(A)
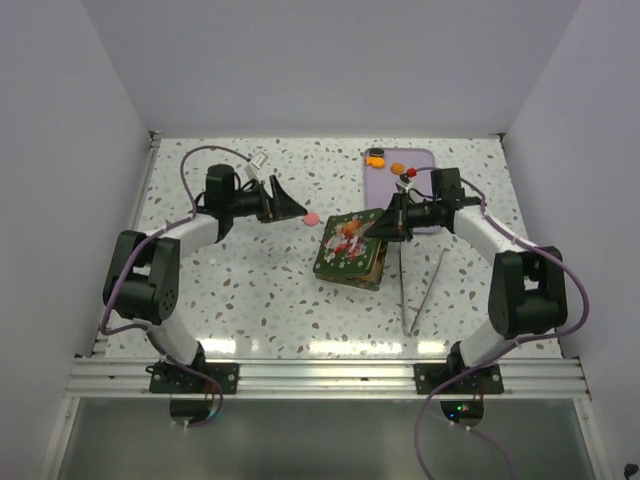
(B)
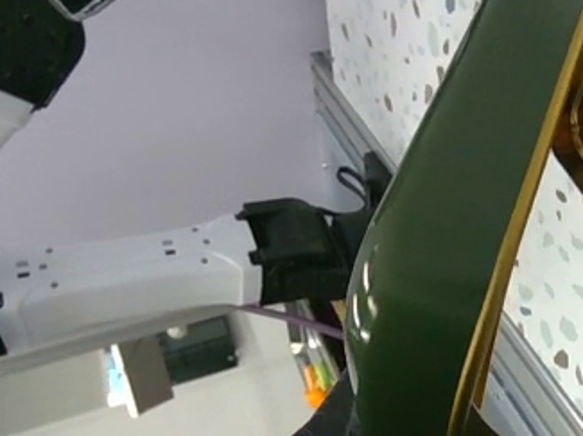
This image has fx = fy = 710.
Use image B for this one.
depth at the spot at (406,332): 0.094 meters
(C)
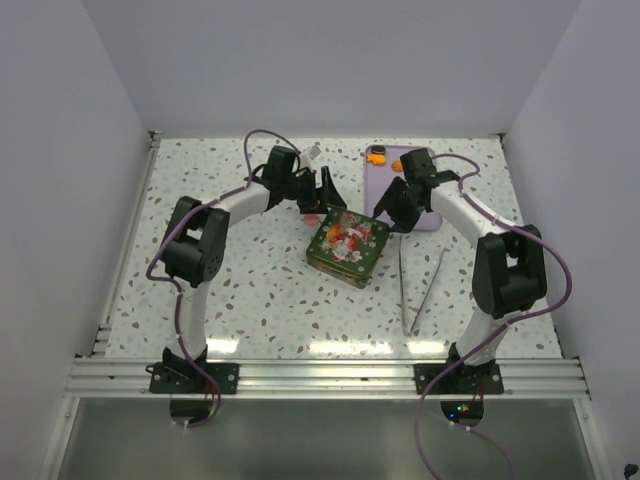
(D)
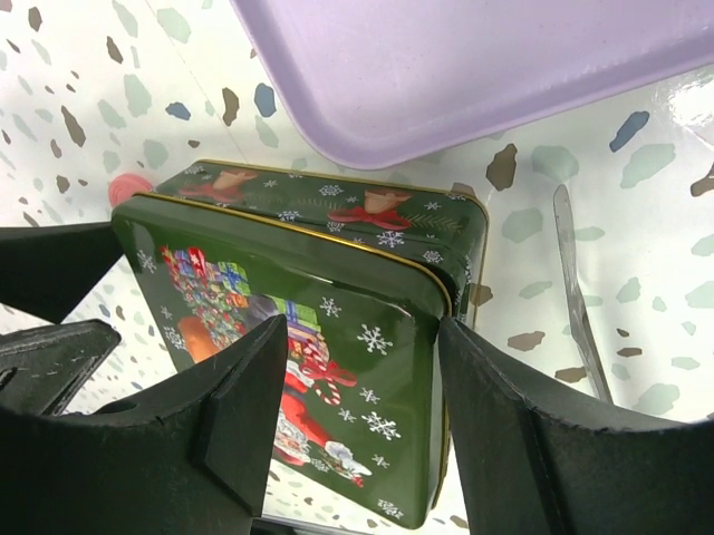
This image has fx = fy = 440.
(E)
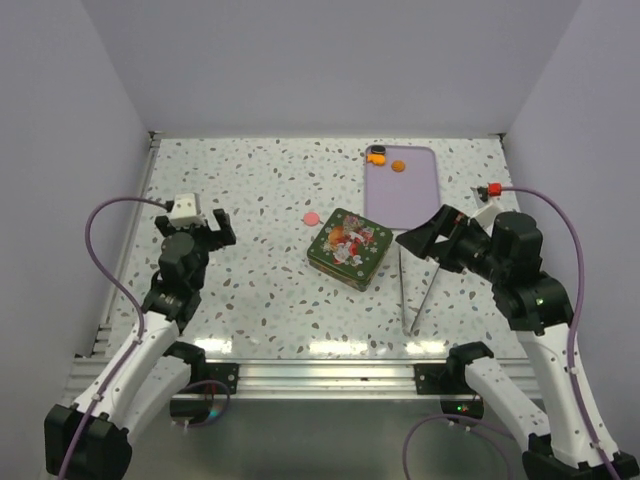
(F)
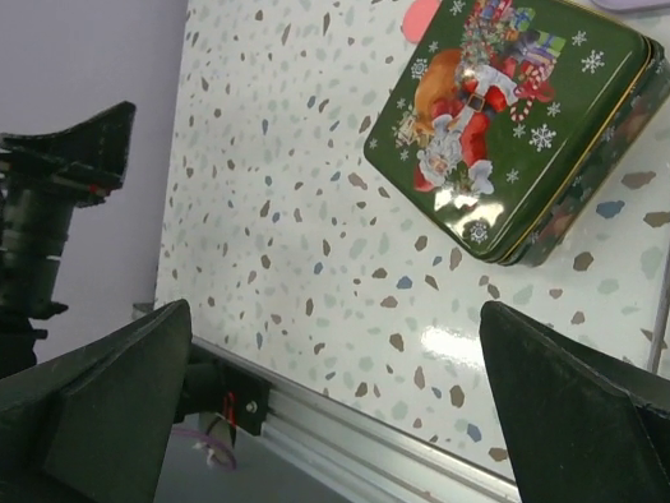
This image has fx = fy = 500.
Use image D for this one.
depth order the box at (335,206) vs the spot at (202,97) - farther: The spot at (202,97)
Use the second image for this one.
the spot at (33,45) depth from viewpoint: 0.389 meters
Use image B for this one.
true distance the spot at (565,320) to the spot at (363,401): 0.338 meters
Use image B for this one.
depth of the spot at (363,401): 0.100 meters
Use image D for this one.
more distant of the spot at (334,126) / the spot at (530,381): The spot at (334,126)
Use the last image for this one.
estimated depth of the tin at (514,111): 0.340 meters
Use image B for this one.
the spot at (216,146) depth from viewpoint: 0.884 meters
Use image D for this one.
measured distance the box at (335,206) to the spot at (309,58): 0.063 meters
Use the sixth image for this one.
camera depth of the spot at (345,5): 0.560 meters
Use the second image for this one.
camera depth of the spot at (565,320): 0.400 meters
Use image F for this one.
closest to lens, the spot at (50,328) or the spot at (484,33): The spot at (484,33)
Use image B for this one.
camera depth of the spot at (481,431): 0.098 meters
